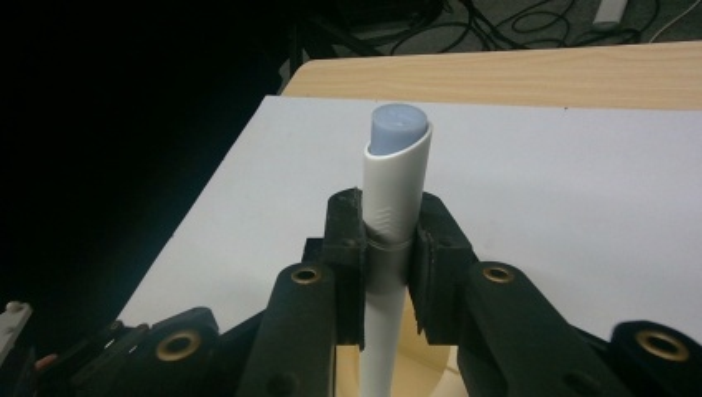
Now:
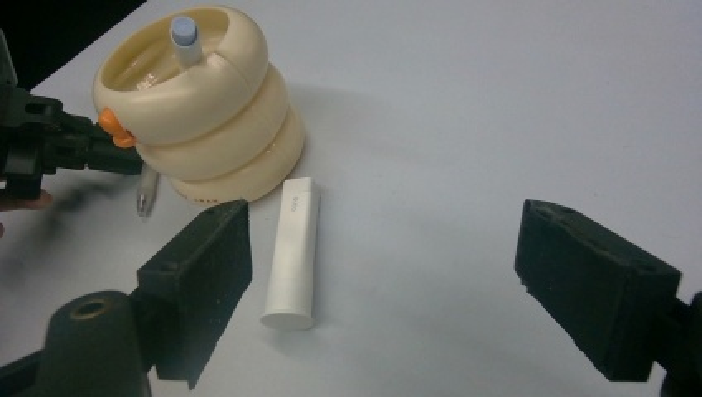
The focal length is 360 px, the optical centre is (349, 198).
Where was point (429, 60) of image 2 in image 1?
[625, 226]
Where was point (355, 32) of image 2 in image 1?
[507, 172]
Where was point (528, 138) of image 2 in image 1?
out of view
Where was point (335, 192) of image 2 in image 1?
out of view
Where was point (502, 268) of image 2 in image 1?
out of view
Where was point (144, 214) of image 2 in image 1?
out of view
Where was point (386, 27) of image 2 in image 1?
[547, 166]
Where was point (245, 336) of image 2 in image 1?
out of view
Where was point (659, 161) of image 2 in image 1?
out of view
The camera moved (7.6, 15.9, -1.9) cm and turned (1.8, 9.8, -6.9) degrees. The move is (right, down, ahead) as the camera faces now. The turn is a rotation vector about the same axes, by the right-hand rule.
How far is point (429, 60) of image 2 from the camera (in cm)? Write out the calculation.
In image 1: (625, 226)
Lens distortion: small
Without the rotation = (625, 226) rotated by (-1.8, -9.8, 6.9) degrees = (534, 260)
Parallax in y = 260 - 60 = 200 px
Pixels from centre = 260 - 198 = 62 px
Depth = (focal length × move down - pixels from centre × move ahead) / parallax = (360 × 15.9 - 62 × (-1.9)) / 200 = (5724 - (-117.8)) / 200 = 5841.8 / 200 = 29.2 cm
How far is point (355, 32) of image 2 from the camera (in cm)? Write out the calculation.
In image 1: (507, 172)
Lens distortion: small
Without the rotation = (507, 172) rotated by (-1.8, -9.8, 6.9) degrees = (439, 199)
Parallax in y = 199 - 32 = 167 px
Pixels from centre = 199 - 198 = 1 px
Depth = (focal length × move down - pixels from centre × move ahead) / parallax = (360 × 15.9 - 1 × (-1.9)) / 167 = (5724 - (-1.9)) / 167 = 5725.9 / 167 = 34.3 cm
